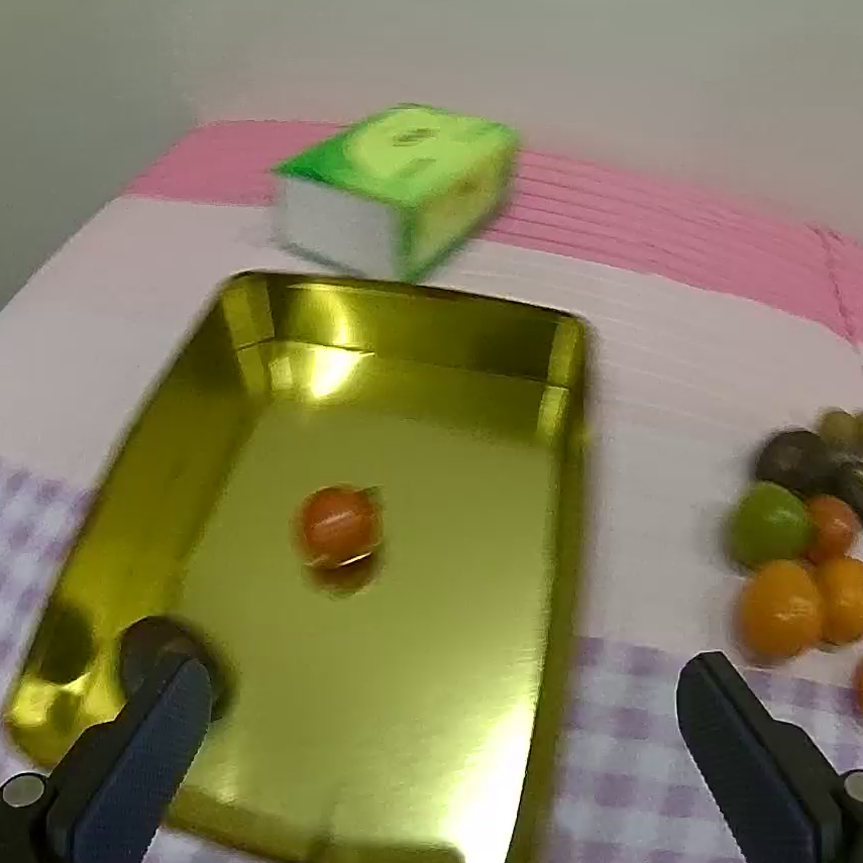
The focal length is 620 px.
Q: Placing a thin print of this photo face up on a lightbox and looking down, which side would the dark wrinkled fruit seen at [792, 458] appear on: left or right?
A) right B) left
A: A) right
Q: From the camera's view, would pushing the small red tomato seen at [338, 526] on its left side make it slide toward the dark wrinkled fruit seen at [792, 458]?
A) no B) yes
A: B) yes
